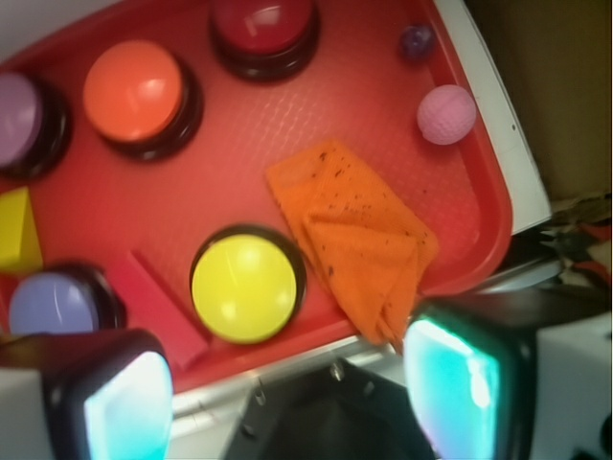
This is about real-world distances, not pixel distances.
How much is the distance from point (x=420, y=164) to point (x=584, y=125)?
Roughly 4.7 inches
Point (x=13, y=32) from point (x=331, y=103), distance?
Roughly 11.4 inches
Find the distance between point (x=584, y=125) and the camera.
Roughly 8.0 inches
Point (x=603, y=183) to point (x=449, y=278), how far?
Roughly 5.2 inches
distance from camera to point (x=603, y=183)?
Roughly 8.1 inches
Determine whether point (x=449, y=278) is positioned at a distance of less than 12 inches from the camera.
Yes
